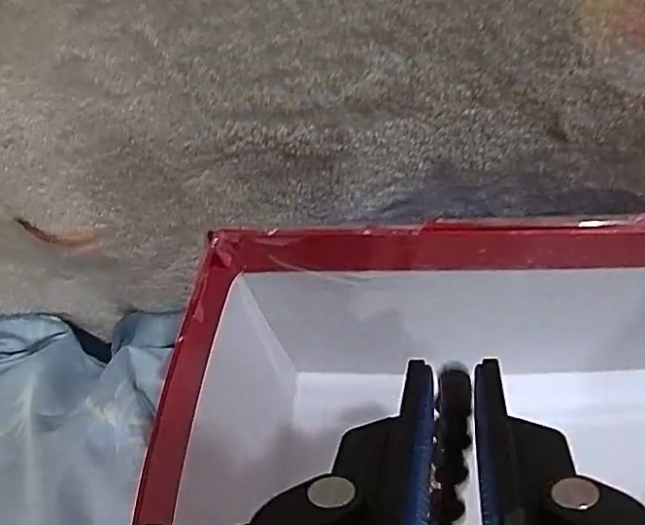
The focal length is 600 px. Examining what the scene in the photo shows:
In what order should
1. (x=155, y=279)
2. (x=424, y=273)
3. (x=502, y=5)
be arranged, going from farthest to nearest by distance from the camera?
(x=155, y=279) → (x=424, y=273) → (x=502, y=5)

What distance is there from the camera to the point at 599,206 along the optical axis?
199 mm

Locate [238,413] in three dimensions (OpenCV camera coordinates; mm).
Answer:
(-27, 47, 182)

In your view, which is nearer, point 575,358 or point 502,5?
point 502,5

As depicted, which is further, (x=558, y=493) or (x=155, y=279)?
(x=155, y=279)

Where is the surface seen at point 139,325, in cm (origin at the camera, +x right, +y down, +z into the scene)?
(-8.6, 2.9, 27.0)

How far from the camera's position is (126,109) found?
17.3 centimetres

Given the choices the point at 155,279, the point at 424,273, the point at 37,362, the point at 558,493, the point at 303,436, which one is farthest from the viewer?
the point at 37,362

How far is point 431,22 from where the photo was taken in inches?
5.69

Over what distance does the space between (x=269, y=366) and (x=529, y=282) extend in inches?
3.69

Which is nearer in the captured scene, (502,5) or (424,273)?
(502,5)

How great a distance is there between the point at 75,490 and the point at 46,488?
1.5 cm

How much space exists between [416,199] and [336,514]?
0.154 m

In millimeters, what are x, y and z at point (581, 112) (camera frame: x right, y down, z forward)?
(77, -45, 164)

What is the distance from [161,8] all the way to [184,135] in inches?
1.86

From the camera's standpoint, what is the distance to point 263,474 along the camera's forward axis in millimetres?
197

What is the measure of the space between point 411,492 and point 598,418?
0.495 feet

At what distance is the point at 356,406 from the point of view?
226 mm

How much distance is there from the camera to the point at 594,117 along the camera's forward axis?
0.164 meters

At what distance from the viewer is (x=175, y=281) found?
243mm

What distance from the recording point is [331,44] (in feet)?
0.505

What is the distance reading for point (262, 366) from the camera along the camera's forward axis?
0.202 m

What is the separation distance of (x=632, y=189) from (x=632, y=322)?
0.048 m
